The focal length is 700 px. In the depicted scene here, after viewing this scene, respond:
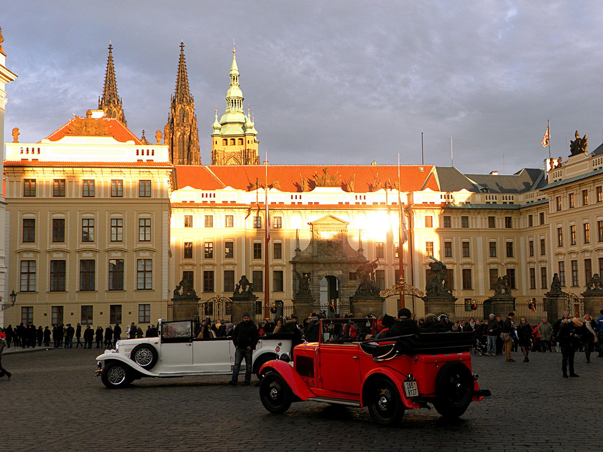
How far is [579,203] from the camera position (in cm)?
5481

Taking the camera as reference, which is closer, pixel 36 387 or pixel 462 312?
pixel 36 387

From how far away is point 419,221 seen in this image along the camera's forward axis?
219ft

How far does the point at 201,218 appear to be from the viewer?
64.6 meters

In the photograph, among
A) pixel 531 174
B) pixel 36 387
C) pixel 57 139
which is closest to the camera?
pixel 36 387

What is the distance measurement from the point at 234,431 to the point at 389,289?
36.4 m

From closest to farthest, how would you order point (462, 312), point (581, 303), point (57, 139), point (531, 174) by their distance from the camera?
point (581, 303) → point (57, 139) → point (462, 312) → point (531, 174)

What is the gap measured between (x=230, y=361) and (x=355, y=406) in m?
7.38

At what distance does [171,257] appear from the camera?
203 ft

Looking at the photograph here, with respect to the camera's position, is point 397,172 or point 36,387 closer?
point 36,387

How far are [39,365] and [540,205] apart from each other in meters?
51.0

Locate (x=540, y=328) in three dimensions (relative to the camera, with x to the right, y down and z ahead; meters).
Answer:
(9.51, 4.07, 27.88)

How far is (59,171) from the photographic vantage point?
164 feet

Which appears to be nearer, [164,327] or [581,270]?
[164,327]

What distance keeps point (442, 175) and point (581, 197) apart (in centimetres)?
1969

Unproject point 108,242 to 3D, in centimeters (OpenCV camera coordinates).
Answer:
(-1392, 118, 5047)

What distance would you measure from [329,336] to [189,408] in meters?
3.09

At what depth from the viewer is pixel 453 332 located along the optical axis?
11.0 metres

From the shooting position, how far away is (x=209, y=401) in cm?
1426

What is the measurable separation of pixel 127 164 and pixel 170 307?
10820 millimetres

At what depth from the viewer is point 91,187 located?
50.6m

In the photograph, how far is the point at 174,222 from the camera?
64.1m

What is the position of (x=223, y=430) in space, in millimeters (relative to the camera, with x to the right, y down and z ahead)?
(-1178, 3110, 10609)
